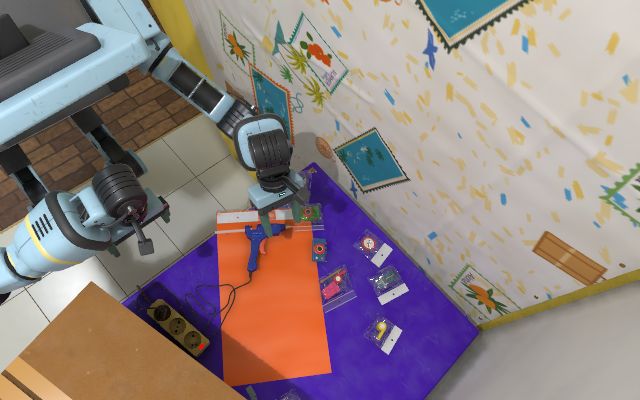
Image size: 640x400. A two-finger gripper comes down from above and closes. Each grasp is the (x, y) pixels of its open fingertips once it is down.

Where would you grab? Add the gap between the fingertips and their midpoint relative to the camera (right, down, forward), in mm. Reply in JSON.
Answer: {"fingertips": [[380, 265], [390, 288]], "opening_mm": 65, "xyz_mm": [169, 198, 1160]}

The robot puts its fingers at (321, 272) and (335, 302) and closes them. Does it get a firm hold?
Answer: Yes

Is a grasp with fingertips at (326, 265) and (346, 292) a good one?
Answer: Yes

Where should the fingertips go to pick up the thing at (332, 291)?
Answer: [[320, 271], [339, 301]]

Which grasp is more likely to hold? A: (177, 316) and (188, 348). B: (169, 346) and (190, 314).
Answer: B

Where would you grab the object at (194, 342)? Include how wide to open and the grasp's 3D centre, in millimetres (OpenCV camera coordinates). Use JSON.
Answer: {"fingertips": [[167, 339], [189, 316]], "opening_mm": 66, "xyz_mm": [-318, 289, 1016]}

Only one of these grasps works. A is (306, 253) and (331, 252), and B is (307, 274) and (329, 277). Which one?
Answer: A

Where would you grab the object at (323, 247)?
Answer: [[307, 248], [330, 250]]

